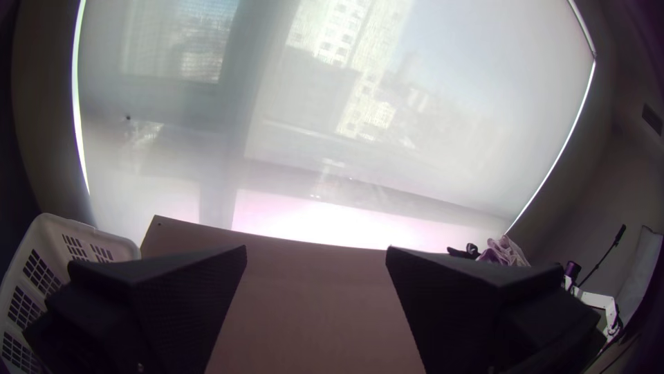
Ranking pixel [176, 180] and pixel [172, 328] by depth, the farther comes out as pixel [176, 180].
Ranking pixel [333, 12] and pixel [360, 74] by depth, the farther comes out as pixel [360, 74].
Ranking pixel [271, 183] and pixel [434, 359] by depth, the farther comes out as pixel [271, 183].
The range from the camera to pixel [510, 236] is 0.973 m.
Pixel [172, 328] and pixel [333, 12] are 0.546 m apart.
